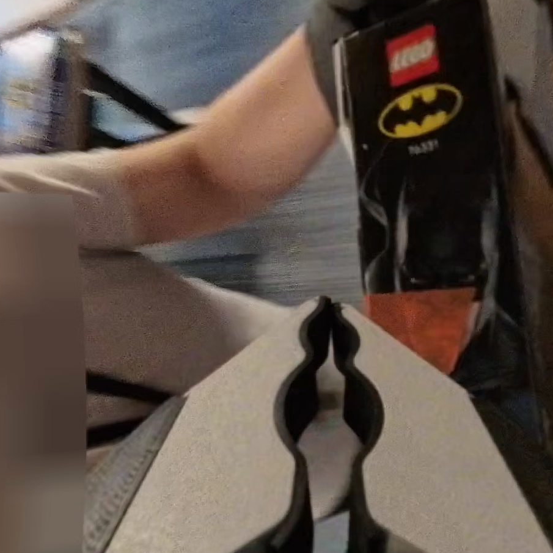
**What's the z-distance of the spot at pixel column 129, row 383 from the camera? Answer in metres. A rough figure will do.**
Somewhere near 0.46 metres.

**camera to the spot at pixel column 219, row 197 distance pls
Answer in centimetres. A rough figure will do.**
That's 49 centimetres.

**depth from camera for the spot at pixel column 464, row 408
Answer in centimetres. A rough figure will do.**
Its depth is about 9 centimetres.

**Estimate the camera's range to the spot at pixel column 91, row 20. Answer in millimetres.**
2833 millimetres from the camera.

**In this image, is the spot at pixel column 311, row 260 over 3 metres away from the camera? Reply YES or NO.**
NO

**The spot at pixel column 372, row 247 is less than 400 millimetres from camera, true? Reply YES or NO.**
YES

